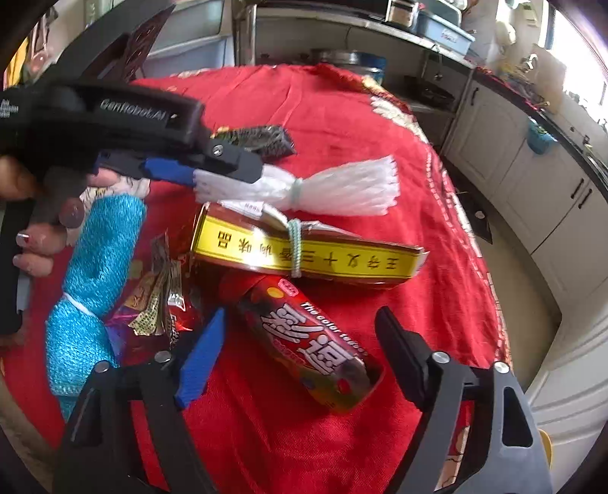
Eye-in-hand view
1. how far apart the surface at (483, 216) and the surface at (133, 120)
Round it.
1.48 m.
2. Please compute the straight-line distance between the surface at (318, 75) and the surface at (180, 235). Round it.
0.48 m.
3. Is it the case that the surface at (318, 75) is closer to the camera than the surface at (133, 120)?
No.
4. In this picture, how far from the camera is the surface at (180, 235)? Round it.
0.14 m.
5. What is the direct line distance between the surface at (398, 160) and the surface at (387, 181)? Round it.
0.12 m.
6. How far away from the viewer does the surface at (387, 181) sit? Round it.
0.13 m.
